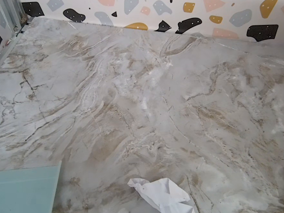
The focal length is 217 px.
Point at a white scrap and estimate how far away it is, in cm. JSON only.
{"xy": [164, 199], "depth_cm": 24.3}
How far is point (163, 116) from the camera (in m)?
0.324
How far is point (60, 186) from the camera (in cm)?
26.4
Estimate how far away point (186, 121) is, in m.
0.319
